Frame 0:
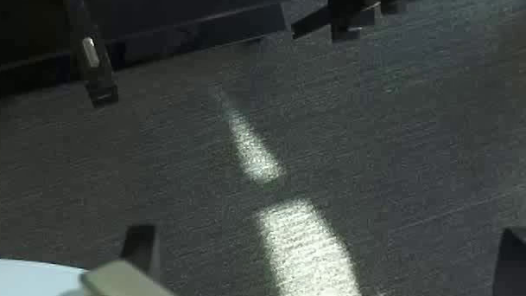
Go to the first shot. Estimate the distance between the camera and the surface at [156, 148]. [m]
1.3 m
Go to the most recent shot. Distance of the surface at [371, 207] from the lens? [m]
1.4 m
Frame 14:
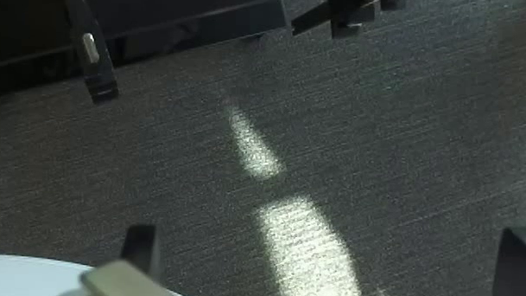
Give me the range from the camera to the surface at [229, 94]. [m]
1.3 m
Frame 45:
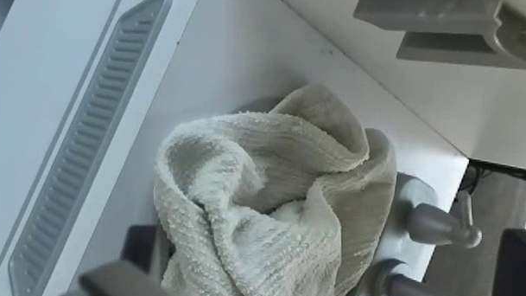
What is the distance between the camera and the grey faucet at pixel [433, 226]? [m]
0.4 m
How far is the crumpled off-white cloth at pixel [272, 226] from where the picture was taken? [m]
0.3 m
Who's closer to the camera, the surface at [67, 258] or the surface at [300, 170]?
the surface at [67, 258]
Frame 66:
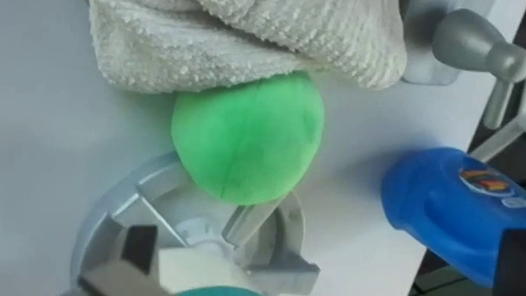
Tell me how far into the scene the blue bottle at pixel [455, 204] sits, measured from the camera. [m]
0.3 m
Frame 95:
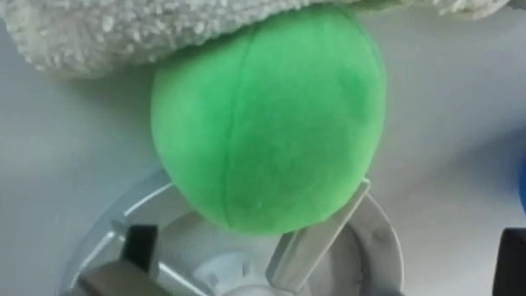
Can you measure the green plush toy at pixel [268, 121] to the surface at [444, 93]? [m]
0.1 m
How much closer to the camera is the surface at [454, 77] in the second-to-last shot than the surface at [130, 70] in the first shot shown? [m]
0.9 m
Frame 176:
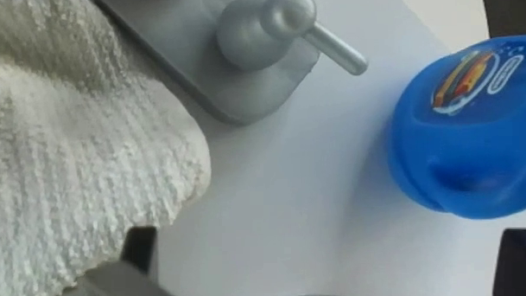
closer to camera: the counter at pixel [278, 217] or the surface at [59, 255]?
the surface at [59, 255]
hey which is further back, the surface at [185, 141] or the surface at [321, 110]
the surface at [321, 110]
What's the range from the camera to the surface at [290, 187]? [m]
0.3 m
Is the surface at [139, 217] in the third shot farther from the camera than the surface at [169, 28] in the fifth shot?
yep
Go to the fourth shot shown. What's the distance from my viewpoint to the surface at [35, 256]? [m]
0.3 m
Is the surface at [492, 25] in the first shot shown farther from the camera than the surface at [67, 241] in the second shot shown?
yep
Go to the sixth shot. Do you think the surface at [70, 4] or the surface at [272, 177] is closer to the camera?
the surface at [70, 4]
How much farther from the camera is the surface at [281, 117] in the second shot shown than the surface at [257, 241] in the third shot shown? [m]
1.0 m
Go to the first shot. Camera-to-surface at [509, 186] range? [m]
1.4 m
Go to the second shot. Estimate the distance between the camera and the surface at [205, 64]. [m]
1.3 m
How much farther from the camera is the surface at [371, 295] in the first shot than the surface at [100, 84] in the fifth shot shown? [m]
1.2 m
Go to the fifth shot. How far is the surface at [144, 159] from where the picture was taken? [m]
0.2 m
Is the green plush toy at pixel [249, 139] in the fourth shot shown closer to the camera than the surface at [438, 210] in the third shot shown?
yep
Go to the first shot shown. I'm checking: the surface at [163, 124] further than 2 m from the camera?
nope
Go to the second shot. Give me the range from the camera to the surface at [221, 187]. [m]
1.3 m
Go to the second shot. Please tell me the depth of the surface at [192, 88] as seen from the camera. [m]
1.3 m
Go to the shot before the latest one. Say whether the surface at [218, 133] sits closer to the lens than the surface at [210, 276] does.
yep
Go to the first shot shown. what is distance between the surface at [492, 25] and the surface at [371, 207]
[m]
0.5 m
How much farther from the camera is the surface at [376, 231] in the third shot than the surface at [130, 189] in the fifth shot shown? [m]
0.2 m
